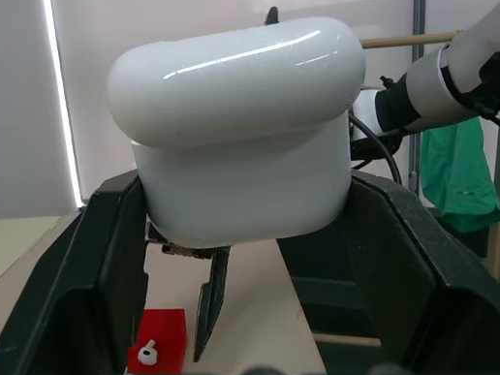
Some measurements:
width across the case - 48 millimetres
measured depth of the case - 76 millimetres
